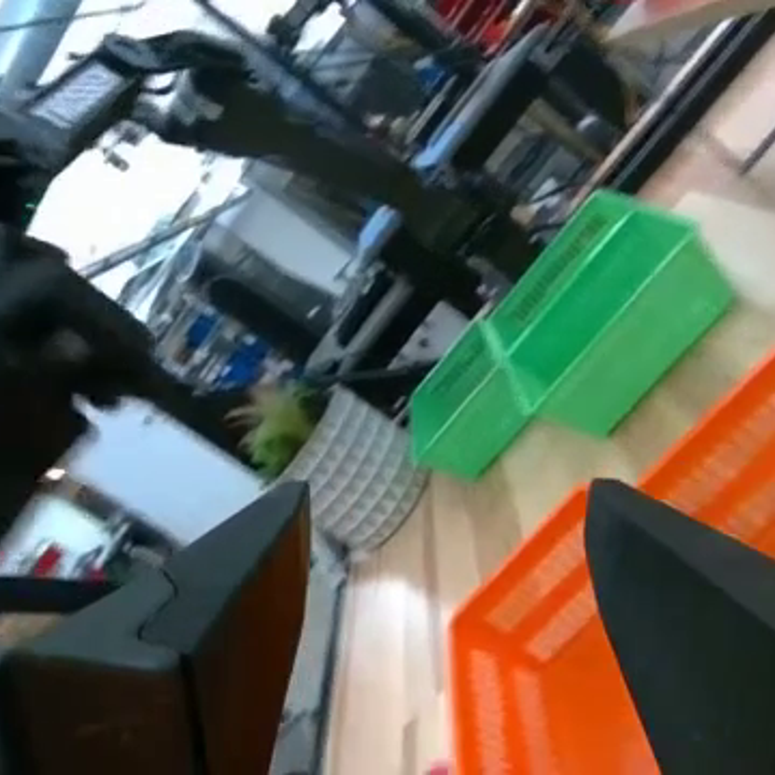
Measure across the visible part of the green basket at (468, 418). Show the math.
Real size ~ 11.3 cm
Edge pixels: (424, 463), (505, 366)
Size in the image = sqrt((505 - 424)**2 + (463 - 366)**2) = 126 px
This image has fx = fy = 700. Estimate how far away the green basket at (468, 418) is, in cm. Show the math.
Distance = focal length * real size / size in the image = 700 * 11.3 / 126 = 62.8 cm
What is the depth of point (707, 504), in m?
0.31
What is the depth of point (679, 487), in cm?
31.2
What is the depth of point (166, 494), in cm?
376.7
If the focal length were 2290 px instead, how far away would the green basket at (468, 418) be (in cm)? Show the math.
Distance = focal length * real size / size in the image = 2290 * 11.3 / 126 = 205.4 cm
